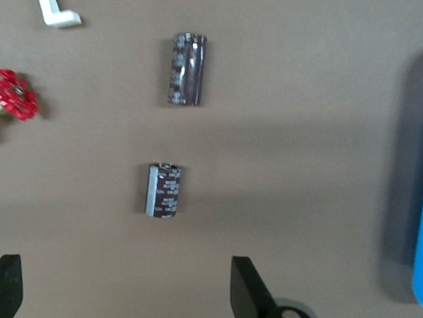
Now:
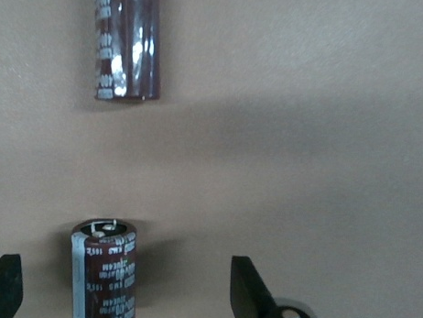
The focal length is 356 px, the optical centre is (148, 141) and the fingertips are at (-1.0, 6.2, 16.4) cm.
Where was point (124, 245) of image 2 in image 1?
[176, 173]
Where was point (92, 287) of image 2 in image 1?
[159, 191]
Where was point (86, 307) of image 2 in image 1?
[155, 201]
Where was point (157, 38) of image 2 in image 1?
[202, 77]
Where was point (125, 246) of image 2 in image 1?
[176, 174]
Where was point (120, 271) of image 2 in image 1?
[173, 186]
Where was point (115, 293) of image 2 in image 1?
[169, 196]
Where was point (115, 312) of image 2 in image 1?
[168, 205]
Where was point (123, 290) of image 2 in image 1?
[173, 195]
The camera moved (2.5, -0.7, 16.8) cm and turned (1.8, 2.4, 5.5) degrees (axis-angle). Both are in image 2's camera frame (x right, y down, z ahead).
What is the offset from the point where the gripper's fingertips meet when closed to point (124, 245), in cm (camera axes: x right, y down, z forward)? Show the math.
Same point in image 1: (176, 173)
Lens distortion: small
Without the rotation = (176, 173) rotated by (-1.8, -2.4, -5.5) degrees = (165, 182)
Shift in y = 182 - 245 = -63 px
Pixels from centre = 182 - 141 = 41 px
Depth = (focal length * move down - pixels from centre * move ahead) / shift = (356 * (-0.7) - 41 * 16.8) / (-63) = (-249.2 - 688.8) / (-63) = -938 / (-63) = 14.9 cm
Right of the camera = (x - centre x) * depth / focal length = (124 - 148) * 14.9 / 356 = -1.0 cm
Down from the camera = (y - centre y) * depth / focal length = (245 - 141) * 14.9 / 356 = 4.4 cm
From the fingertips = (right, down, depth) - fingertips = (-1.0, 4.4, 14.9) - (-1.0, 6.2, 16.4) = (0.0, -1.8, -1.5) cm
If I closed now, would that point be between the fingertips? no
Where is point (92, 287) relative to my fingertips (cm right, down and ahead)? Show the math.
Same point in image 1: (159, 191)
Lens distortion: small
Without the rotation = (159, 191) rotated by (-1.8, -2.4, -5.5) degrees = (149, 202)
Shift in y = 202 - 287 = -85 px
Pixels from centre = 202 - 141 = 61 px
Depth = (focal length * move down - pixels from centre * move ahead) / shift = (356 * (-0.7) - 61 * 16.8) / (-85) = (-249.2 - 1024.8) / (-85) = -1274 / (-85) = 15.0 cm
Right of the camera = (x - centre x) * depth / focal length = (92 - 148) * 15.0 / 356 = -2.4 cm
Down from the camera = (y - centre y) * depth / focal length = (287 - 141) * 15.0 / 356 = 6.2 cm
From the fingertips = (right, down, depth) - fingertips = (-2.4, 6.2, 15.0) - (-1.0, 6.2, 16.4) = (-1.4, 0.0, -1.4) cm
If I closed now, would that point be between the fingertips? yes
